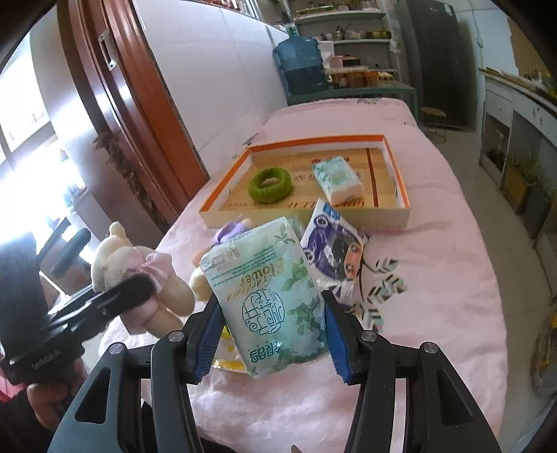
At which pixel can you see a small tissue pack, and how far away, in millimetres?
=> (336, 179), 281 mm
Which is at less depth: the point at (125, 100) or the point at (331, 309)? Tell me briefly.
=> Should be the point at (331, 309).
